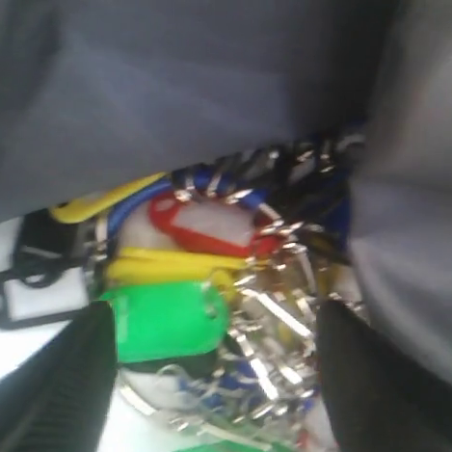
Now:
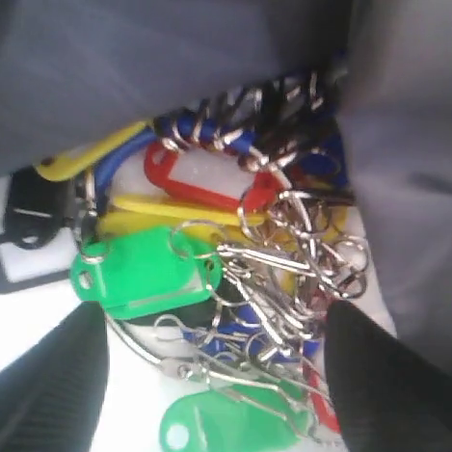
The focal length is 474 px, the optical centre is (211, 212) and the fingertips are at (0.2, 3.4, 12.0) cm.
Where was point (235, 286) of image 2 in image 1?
[236, 341]
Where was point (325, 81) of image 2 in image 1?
[333, 151]
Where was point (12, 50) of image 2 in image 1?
[48, 99]
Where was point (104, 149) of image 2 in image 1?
[120, 196]
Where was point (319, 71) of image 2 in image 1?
[333, 138]
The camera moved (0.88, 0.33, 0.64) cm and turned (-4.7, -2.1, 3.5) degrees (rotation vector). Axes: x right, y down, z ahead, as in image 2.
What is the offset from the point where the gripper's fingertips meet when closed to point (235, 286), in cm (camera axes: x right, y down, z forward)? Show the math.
Same point in image 1: (236, 341)
Lens distortion: small
With the camera's turn undone = (236, 341) rotated by (4.7, 2.1, -3.5) degrees = (259, 298)
Disparity in x = 259 - 235 = 24 px
Pixels from centre = 259 - 211 = 48 px
Depth = (focal length · move right - pixels from centre · move ahead) / disparity = (474 · 0.88 - 48 · 0.64) / 24 = (417.12 - 30.72) / 24 = 386.4 / 24 = 16.1 cm
Right of the camera = (x - centre x) · depth / focal length = (235 - 211) · 16.1 / 474 = 0.8 cm
Down from the camera = (y - centre y) · depth / focal length = (286 - 212) · 16.1 / 474 = 2.5 cm
From the fingertips = (right, down, depth) - fingertips = (0.8, 2.5, 16.1) - (0.2, 3.4, 12.0) = (0.6, -0.9, 4.1) cm
Between the fingers? no
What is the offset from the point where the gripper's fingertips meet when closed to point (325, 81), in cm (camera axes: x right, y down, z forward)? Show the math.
Same point in image 1: (333, 151)
Lens distortion: small
With the camera's turn undone = (333, 151) rotated by (4.7, 2.1, -3.5) degrees = (348, 102)
Disparity in x = 348 - 325 = 23 px
Pixels from centre = 348 - 211 = 137 px
Depth = (focal length · move right - pixels from centre · move ahead) / disparity = (474 · 0.88 - 137 · 0.64) / 23 = (417.12 - 87.68) / 23 = 329.44 / 23 = 14.3 cm
Right of the camera = (x - centre x) · depth / focal length = (325 - 211) · 14.3 / 474 = 3.4 cm
Down from the camera = (y - centre y) · depth / focal length = (81 - 212) · 14.3 / 474 = -4.0 cm
From the fingertips = (right, down, depth) - fingertips = (3.4, -4.0, 14.3) - (0.2, 3.4, 12.0) = (3.2, -7.4, 2.3) cm
Between the fingers? no
